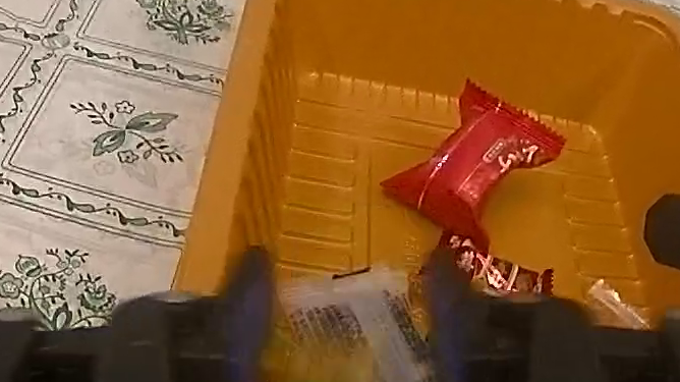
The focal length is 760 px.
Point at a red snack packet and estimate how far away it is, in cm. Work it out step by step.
Position in the image: (494, 140)
Edges: (432, 219), (515, 108)
Span in pixels = √((515 - 432)² + (219 - 108)²) = 139 px
True span ≈ 5.9 cm
Depth = focal length · true span / span in pixels = 760 · 5.9 / 139 = 32.3 cm
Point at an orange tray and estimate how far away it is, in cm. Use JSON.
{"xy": [358, 39], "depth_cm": 35.2}
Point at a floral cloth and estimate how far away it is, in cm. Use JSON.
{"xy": [13, 149], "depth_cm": 28.4}
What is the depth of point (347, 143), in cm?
33.0
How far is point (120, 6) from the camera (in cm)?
36.3
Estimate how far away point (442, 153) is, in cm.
29.8
